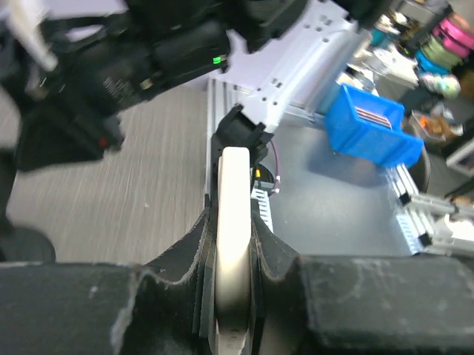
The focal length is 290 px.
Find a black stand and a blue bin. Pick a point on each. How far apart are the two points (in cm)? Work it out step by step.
Black stand: at (22, 243), depth ≈ 35.9 cm
Blue bin: at (358, 137), depth ≈ 70.2 cm
Difference across the image ≈ 58.9 cm
Depth difference = 70.2 − 35.9 = 34.3 cm
Straight-line distance = √(difference across the image² + depth difference²) = √(58.9² + 34.3²) = 68.2 cm
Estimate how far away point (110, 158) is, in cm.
50.2
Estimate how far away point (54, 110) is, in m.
0.20
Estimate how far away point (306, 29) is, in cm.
40.4
